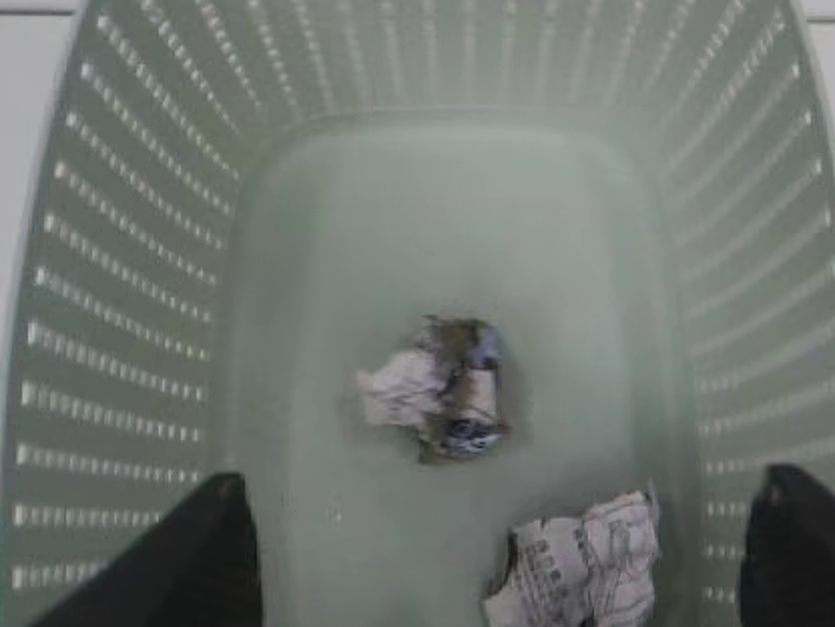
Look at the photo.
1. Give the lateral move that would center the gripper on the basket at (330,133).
Probably 45 mm to the left.
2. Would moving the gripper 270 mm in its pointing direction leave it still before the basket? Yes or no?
no
